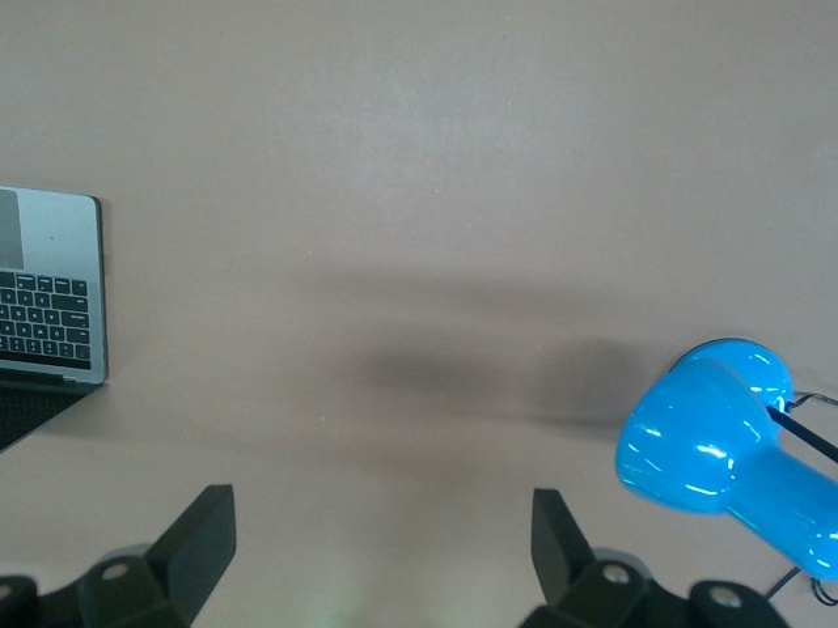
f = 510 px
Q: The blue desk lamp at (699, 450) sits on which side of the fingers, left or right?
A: right
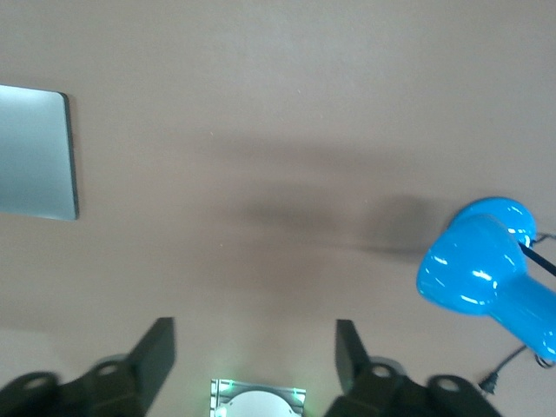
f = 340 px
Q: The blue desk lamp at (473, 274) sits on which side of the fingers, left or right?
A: right
